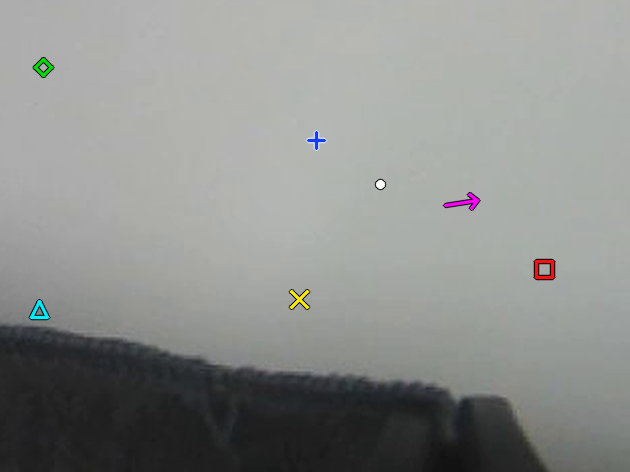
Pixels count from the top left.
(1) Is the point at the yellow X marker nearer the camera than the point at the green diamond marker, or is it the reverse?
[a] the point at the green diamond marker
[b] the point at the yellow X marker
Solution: b
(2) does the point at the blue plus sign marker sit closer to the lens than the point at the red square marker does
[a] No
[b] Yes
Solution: a
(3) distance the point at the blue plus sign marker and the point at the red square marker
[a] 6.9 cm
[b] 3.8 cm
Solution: a
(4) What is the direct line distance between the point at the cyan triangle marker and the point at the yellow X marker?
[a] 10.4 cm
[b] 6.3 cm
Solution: b
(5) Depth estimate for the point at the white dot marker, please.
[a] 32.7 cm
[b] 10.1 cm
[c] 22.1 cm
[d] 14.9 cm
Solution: c
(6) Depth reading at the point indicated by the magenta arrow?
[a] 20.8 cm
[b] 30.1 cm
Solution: a
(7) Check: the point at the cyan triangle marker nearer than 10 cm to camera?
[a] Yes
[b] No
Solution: b
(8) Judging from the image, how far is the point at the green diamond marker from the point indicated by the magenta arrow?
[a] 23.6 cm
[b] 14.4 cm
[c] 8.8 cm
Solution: b
